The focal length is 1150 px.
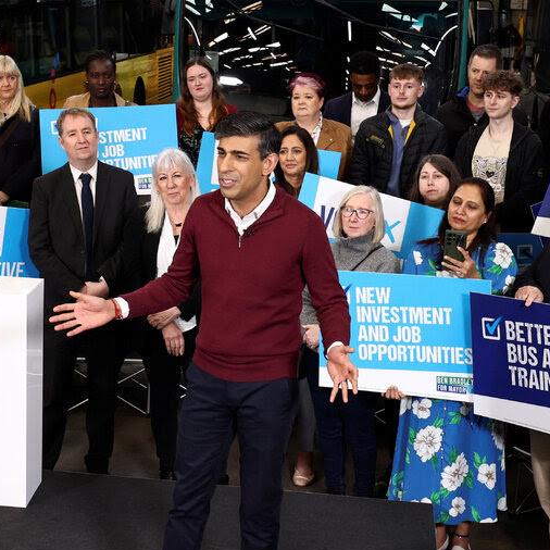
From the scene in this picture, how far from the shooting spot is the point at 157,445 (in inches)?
247

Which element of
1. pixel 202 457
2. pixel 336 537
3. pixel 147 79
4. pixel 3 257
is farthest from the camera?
pixel 147 79

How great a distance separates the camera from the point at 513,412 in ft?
17.1

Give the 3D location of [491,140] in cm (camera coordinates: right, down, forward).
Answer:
(135, -83, 739)

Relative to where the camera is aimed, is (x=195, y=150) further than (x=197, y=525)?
Yes

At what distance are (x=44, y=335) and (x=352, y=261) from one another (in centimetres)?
166

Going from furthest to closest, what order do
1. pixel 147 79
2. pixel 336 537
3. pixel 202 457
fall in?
1. pixel 147 79
2. pixel 336 537
3. pixel 202 457

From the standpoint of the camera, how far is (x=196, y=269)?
444cm

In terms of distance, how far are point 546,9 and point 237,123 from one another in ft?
39.8

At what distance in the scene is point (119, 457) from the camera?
23.3 feet

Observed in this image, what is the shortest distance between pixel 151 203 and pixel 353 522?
1.98 meters

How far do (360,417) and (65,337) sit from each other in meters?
1.57

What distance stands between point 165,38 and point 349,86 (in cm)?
890

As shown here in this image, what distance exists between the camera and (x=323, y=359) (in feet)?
18.8

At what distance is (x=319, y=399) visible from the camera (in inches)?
240

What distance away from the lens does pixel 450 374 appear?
5538 mm

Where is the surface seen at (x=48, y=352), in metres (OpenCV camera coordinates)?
(-1.18, 0.40, 5.96)

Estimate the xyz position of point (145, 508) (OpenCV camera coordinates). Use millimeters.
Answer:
(-624, 1120, 5446)

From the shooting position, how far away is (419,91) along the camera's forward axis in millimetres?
7489

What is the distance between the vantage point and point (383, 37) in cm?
991

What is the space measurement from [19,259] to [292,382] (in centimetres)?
318

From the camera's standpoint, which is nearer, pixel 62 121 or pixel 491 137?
pixel 62 121
